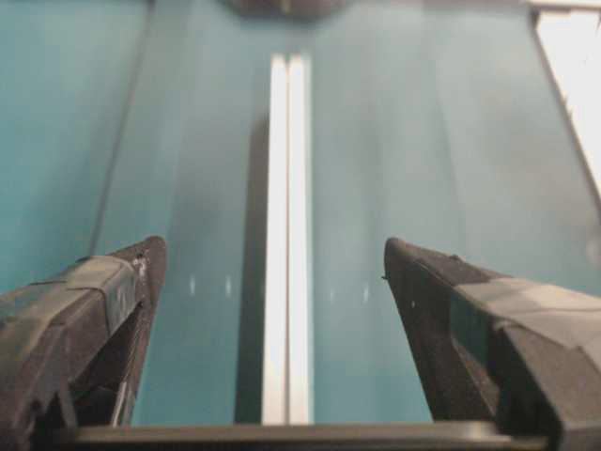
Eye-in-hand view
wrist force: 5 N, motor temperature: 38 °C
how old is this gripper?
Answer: can't tell from the photo
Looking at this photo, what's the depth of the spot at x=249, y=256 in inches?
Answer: About 19.6 inches.
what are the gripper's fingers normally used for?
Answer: they're used to grab and hold things.
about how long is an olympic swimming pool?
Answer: 50 metres
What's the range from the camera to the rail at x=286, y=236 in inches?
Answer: About 19.2 inches.
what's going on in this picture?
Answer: two dark gripper fingers are on either side of a long, pale double strip that runs up a teal surface.
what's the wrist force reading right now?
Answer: 5 N
